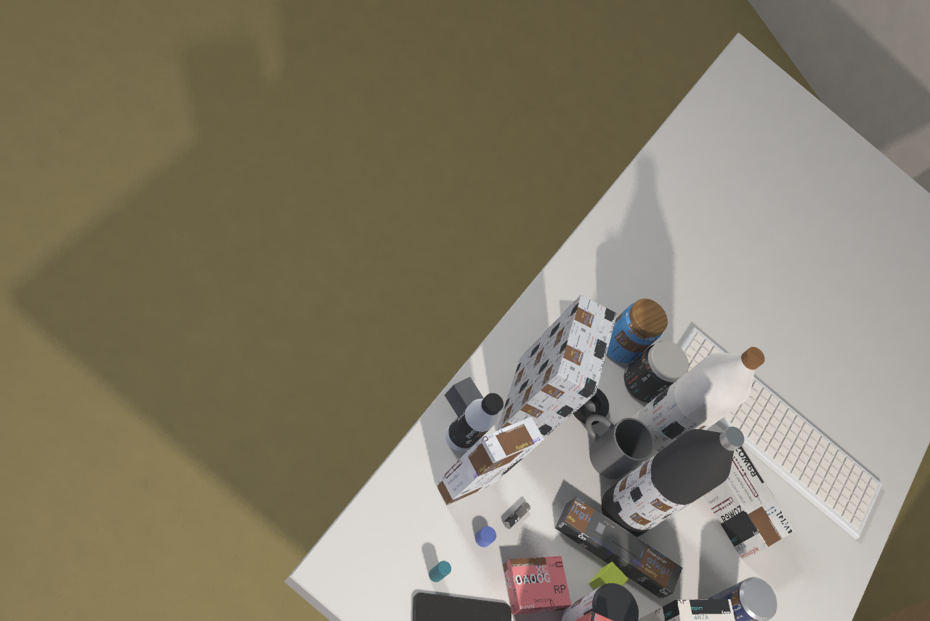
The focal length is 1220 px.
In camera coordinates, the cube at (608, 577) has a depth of 1.8 m.
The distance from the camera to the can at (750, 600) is 1.8 m.
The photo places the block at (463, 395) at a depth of 1.9 m.
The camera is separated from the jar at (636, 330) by 2.0 m.
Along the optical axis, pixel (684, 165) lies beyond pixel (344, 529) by 0.6 m.
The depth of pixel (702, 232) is 2.3 m.
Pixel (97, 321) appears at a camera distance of 2.7 m.
